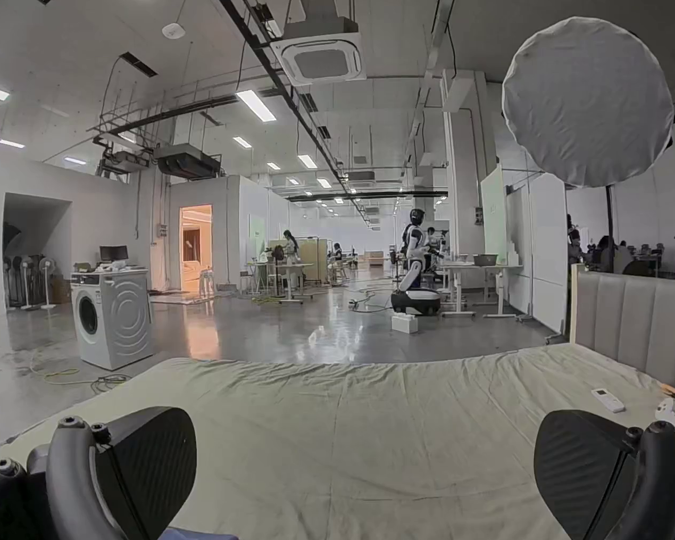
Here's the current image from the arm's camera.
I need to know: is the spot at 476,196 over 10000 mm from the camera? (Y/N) N
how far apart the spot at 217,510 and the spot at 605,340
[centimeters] My estimate is 141.0 cm.
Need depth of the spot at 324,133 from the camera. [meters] It's roughly 8.622 m from the lens.
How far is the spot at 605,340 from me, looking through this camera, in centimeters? 89.1 cm.
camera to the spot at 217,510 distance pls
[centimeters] 43.0 cm.
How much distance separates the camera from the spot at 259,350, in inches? Around 119.3 in.
